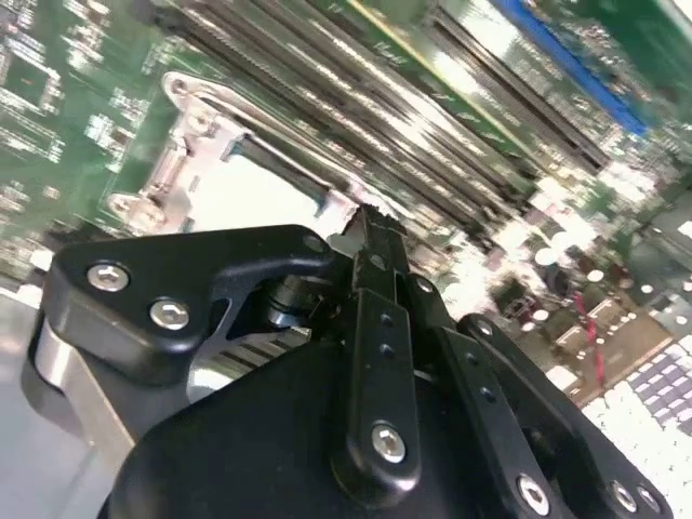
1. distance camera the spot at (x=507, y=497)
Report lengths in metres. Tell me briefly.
The spot at (x=507, y=497) sits about 0.061 meters away.
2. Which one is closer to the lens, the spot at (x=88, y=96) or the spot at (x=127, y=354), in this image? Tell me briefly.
The spot at (x=127, y=354), by the look of it.
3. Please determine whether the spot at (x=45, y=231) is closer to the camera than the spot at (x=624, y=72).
No.
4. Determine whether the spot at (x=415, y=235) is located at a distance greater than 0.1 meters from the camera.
Yes.
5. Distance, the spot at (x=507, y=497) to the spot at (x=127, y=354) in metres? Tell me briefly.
Close to 0.061 meters.
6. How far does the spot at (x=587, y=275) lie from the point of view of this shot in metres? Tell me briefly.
Maybe 0.189 meters.
